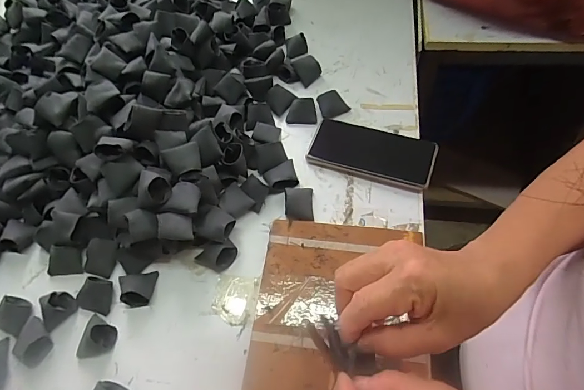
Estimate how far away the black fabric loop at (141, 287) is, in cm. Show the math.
Edge pixels: (118, 278), (158, 278)
Physical size: about 4.4 cm
Size in the image = 158 - 118 = 40 px
Focal length: about 380 px
Depth = focal length * physical size / size in the image = 380 * 4.4 / 40 = 41.8 cm
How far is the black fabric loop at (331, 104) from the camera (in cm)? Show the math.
Edge pixels: (322, 118), (349, 107)
Physical size: about 4.3 cm
Size in the image = sqrt((349 - 322)^2 + (118 - 107)^2) = 29 px
Depth = focal length * physical size / size in the image = 380 * 4.3 / 29 = 56.3 cm
